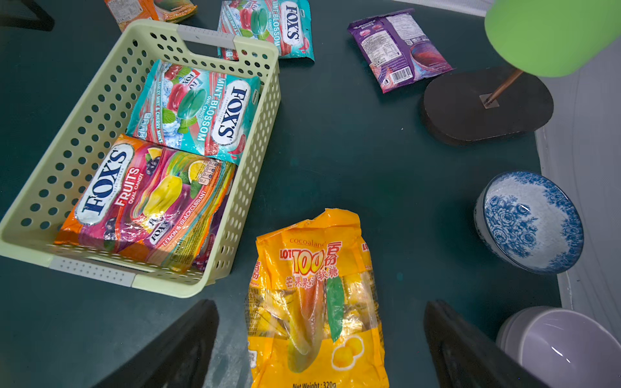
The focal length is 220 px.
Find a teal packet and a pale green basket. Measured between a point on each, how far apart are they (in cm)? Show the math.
Teal packet: at (195, 108), depth ≈ 30.9 cm
Pale green basket: at (152, 41), depth ≈ 31.3 cm
Offset across the image ≈ 11.3 cm
Depth offset = 31.3 − 30.9 = 0.4 cm
Straight-line distance = √(offset across the image² + depth offset²) = √(11.3² + 0.4²) = 11.3 cm
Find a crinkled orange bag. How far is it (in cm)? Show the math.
Position in the image: (315, 340)
Edges: (246, 309), (375, 296)
Size in the image = √((375 − 246)² + (309 − 296)²) = 130 px
Physical size ≈ 14.3 cm
Depth = focal length × physical size / size in the image = 220 × 14.3 / 130 = 24.2 cm
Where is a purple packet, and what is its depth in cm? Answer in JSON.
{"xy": [404, 58], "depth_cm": 38.6}
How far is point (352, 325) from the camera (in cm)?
22.0
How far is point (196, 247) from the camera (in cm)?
25.0
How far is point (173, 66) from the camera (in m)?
0.327
